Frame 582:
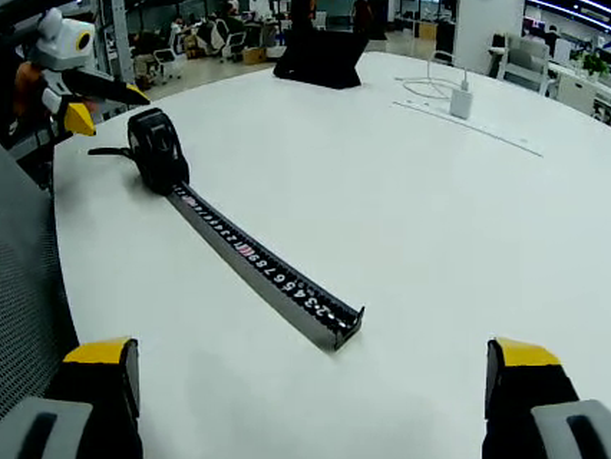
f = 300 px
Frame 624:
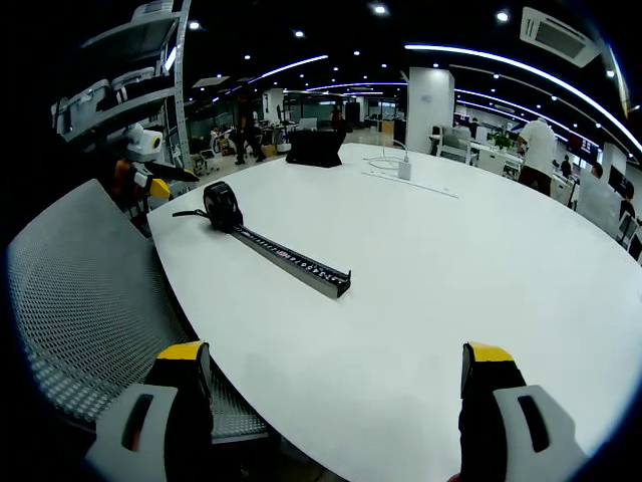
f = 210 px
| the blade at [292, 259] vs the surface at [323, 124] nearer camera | the blade at [292, 259] |
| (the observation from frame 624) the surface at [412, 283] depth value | 24 centimetres |
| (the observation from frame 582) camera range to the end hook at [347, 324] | 17 centimetres |
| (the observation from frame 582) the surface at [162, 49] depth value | 355 centimetres |
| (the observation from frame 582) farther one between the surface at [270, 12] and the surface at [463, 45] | the surface at [270, 12] |
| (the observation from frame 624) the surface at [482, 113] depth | 393 centimetres |
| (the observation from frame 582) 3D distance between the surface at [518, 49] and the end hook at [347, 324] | 311 centimetres |
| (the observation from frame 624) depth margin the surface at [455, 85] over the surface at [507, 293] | 356 centimetres |
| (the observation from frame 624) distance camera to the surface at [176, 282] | 25 centimetres |
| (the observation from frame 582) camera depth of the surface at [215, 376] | 16 centimetres |
